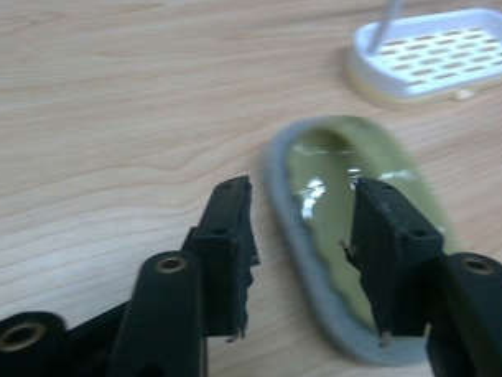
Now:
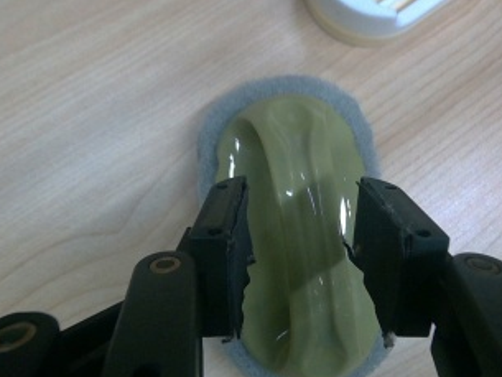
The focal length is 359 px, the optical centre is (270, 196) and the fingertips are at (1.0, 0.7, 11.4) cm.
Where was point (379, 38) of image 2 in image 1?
[394, 101]
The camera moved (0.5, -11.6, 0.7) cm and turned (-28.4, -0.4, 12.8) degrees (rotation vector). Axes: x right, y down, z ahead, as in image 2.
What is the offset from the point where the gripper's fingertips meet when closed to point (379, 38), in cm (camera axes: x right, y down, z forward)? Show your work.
Match in image 1: (394, 101)
Lens distortion: small
With the camera's turn undone = (394, 101) rotated by (28.4, 0.4, -12.8) degrees = (384, -181)
Shift in y = -181 − 38 = -219 px
Pixels from centre = -181 − 196 = -377 px
Depth = (focal length × move down − pixels from centre × move ahead) / shift = (359 × (-11.6) − (-377) × 0.7) / (-219) = (-4164.4 − (-263.9)) / (-219) = -3900.5 / (-219) = 17.8 cm
Right of the camera = (x − centre x) × depth / focal length = (379 − 270) × 17.8 / 359 = 5.4 cm
Down from the camera = (y − centre y) × depth / focal length = (38 − 196) × 17.8 / 359 = -7.8 cm
From the fingertips = (right, down, depth) − fingertips = (5.4, -7.8, 17.8) − (1.0, 0.7, 11.4) = (4.4, -8.5, 6.4) cm
Between the fingers? no
